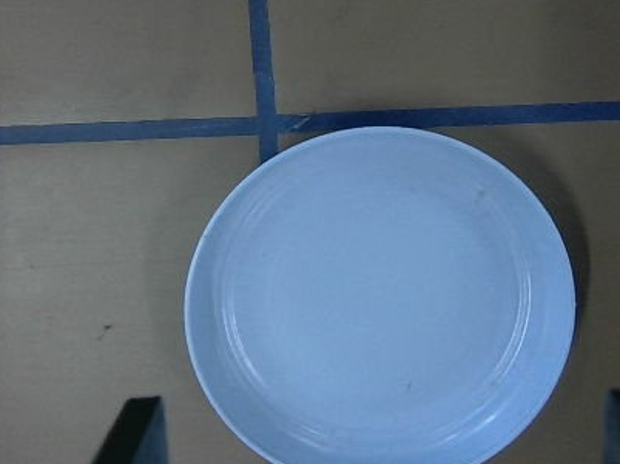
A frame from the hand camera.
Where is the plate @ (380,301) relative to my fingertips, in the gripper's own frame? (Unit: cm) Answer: 1.6 cm right, 4.9 cm down, 22.5 cm forward
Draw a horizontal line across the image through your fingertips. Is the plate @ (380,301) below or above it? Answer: above
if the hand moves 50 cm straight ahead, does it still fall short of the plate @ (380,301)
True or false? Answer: false
